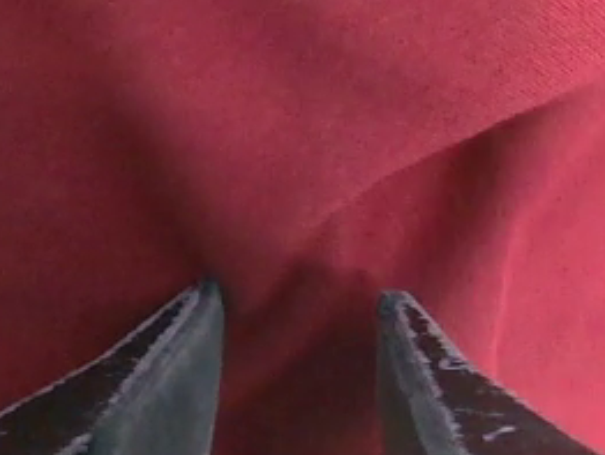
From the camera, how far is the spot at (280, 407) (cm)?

Approximately 16.2 cm.

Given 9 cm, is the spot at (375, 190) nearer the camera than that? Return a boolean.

False

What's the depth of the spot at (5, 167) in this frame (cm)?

Approximately 12.9 cm.

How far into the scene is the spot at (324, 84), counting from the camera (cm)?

Approximately 14.0 cm.

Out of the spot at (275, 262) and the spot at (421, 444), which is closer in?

The spot at (421, 444).

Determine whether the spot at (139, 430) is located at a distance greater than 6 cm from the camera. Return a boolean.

True

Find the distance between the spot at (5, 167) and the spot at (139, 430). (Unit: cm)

Approximately 4.8 cm.

